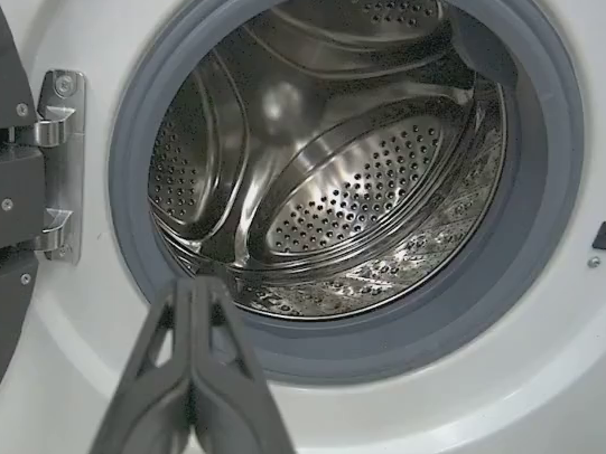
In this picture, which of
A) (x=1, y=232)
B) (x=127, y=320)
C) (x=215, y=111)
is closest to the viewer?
(x=1, y=232)

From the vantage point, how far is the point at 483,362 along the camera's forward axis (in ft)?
1.539

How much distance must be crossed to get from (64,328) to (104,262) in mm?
67

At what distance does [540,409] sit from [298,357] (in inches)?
8.03

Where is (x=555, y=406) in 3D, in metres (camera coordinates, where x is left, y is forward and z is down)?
(-0.207, 0.472, 0.149)

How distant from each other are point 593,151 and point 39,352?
432 mm

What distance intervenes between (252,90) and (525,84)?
390mm

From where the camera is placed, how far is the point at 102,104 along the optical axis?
1.203 feet

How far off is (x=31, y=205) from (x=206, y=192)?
0.425 meters

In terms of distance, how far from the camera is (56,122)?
13.72 inches

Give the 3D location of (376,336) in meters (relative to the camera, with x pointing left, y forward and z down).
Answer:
(-0.063, 0.477, 0.094)

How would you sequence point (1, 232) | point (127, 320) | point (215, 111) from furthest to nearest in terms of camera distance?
point (215, 111)
point (127, 320)
point (1, 232)

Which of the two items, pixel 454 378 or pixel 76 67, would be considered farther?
pixel 454 378

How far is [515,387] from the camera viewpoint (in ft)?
1.569

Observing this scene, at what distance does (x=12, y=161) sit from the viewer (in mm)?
306

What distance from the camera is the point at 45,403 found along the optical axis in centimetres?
41.6

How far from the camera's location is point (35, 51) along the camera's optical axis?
0.349 meters

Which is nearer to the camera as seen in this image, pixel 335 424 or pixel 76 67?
pixel 76 67

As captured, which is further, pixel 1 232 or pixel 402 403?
pixel 402 403

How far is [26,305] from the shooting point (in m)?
0.350

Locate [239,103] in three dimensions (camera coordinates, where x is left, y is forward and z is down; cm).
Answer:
(8.2, 71.4, -15.6)

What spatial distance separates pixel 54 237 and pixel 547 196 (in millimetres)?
352

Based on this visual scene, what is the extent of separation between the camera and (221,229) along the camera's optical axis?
2.492 ft
